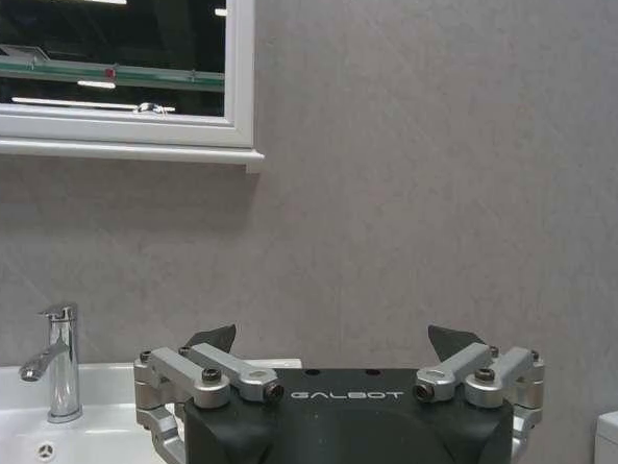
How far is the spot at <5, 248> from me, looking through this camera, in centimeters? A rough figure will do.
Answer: 73 cm
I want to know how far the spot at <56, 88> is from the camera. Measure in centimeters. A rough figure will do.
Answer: 68 cm
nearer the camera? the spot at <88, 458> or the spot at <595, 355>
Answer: the spot at <88, 458>
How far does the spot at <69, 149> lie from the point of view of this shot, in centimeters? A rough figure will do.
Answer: 64 cm
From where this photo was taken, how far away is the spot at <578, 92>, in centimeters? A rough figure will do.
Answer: 93 cm
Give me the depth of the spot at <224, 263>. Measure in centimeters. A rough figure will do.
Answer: 79 cm
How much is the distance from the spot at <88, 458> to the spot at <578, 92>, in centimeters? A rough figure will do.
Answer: 121 cm
